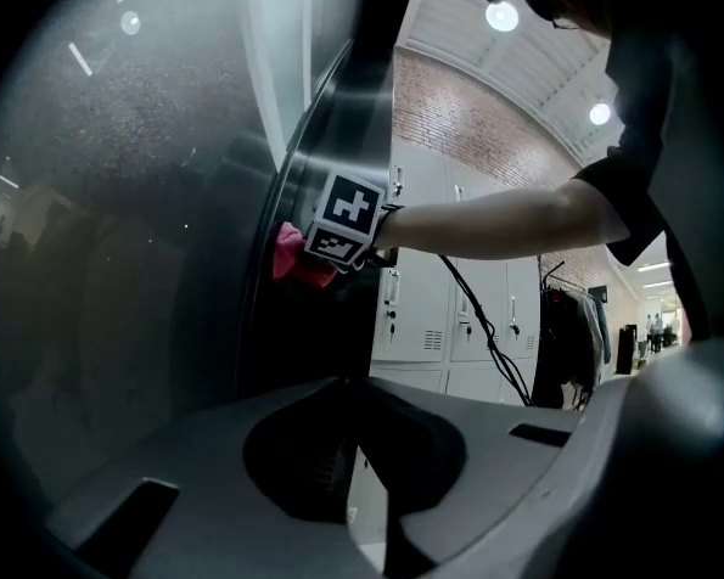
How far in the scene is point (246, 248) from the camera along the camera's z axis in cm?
22.4

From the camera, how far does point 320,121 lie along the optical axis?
0.379 m

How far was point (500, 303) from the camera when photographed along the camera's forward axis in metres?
0.649

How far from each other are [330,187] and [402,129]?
1.593 m

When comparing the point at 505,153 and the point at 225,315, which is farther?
the point at 505,153

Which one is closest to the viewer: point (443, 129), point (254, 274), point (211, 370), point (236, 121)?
point (236, 121)

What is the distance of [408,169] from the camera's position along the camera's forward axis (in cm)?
63.6

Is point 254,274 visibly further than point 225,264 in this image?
Yes

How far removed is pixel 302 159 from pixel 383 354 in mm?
536

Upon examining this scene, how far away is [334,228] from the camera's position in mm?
181

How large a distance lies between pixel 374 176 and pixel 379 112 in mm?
292

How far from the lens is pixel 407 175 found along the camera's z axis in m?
0.629

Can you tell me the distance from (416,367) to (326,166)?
2.014 ft

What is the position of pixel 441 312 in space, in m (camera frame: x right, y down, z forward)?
(0.259, 0.075, 0.580)

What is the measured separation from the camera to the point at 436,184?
2.152 feet

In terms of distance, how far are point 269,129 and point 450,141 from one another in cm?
179.2

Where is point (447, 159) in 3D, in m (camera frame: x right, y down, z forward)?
(0.401, -0.590, 0.695)

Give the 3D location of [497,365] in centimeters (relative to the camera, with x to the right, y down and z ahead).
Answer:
(52.2, 29.9, 60.5)

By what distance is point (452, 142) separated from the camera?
1.268 meters

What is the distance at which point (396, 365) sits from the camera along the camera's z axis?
1.718 feet

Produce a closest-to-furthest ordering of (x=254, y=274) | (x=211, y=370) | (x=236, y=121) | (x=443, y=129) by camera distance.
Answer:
(x=236, y=121) → (x=211, y=370) → (x=254, y=274) → (x=443, y=129)

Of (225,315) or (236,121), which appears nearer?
(236,121)

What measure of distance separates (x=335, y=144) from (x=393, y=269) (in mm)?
390
